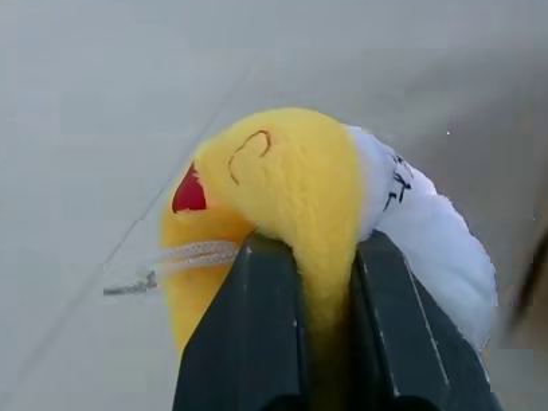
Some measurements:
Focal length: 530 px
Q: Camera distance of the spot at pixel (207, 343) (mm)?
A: approx. 63 mm
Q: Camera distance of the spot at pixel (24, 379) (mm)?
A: approx. 252 mm
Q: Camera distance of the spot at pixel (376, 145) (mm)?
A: approx. 97 mm
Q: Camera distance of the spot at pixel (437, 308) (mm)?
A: approx. 66 mm
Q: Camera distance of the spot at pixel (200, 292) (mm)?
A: approx. 96 mm
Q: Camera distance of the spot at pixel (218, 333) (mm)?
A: approx. 63 mm
